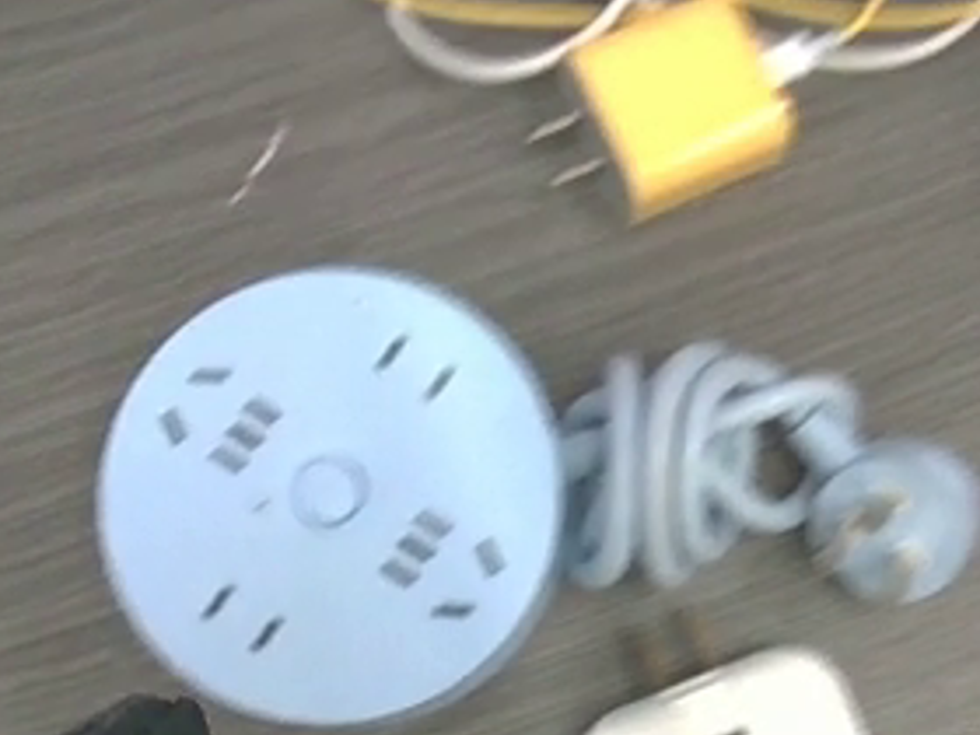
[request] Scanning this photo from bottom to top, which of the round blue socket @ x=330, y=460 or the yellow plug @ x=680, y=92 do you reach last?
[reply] the yellow plug
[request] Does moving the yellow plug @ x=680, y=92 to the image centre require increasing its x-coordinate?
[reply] no
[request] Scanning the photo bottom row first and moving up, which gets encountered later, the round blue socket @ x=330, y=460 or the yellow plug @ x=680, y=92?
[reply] the yellow plug
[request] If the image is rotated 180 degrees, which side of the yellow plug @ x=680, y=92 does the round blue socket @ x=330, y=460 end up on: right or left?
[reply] right
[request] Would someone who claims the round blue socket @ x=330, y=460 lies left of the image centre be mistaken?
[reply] no
